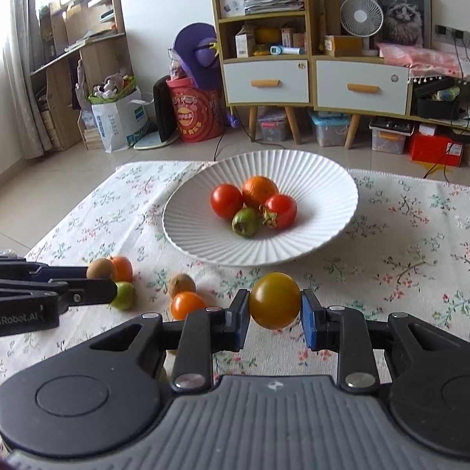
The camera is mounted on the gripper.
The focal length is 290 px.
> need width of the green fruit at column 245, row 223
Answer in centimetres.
2.8 cm
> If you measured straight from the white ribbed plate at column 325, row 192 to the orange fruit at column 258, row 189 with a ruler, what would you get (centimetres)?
7.5 cm
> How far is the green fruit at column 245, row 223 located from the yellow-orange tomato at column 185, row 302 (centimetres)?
10.6 cm
